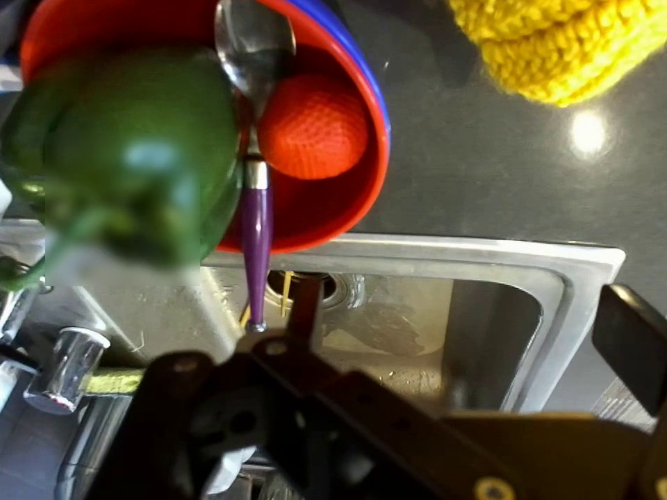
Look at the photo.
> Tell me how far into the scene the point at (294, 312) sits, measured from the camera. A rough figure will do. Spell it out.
one hundred thirty-eight millimetres
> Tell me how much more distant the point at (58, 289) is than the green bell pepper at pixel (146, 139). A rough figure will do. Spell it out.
two hundred sixty-four millimetres
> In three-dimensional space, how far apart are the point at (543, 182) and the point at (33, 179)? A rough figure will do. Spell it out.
two hundred twenty-nine millimetres
